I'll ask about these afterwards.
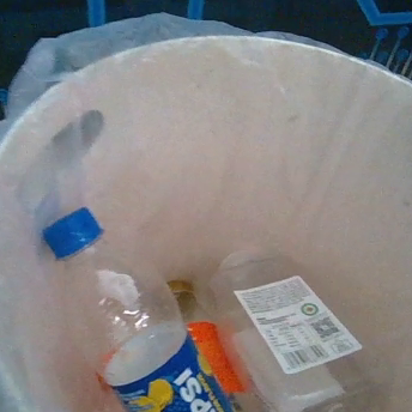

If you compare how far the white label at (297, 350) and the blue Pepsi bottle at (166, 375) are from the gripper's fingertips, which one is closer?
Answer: blue Pepsi bottle
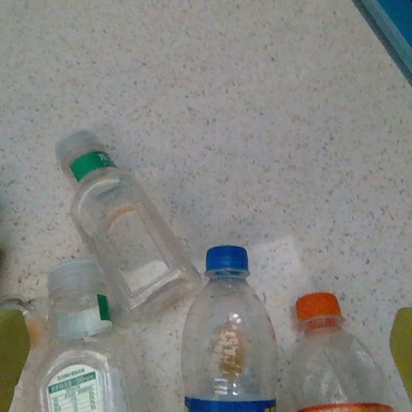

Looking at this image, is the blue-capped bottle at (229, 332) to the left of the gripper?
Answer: no
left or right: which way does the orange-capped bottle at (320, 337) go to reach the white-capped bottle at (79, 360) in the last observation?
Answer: left
